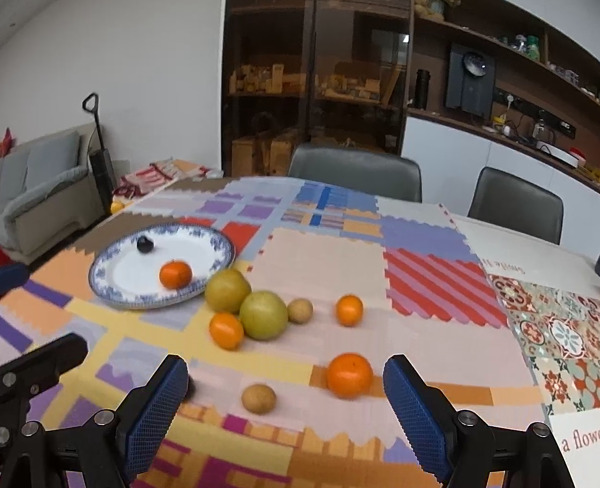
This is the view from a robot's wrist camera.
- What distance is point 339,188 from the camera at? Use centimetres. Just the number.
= 74.9
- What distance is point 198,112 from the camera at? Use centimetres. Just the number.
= 159.0
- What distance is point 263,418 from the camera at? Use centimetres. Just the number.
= 20.2
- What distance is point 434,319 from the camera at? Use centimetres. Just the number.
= 32.6
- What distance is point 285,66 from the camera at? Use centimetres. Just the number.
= 121.3
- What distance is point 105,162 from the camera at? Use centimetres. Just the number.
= 160.1
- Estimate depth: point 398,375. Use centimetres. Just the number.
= 9.5
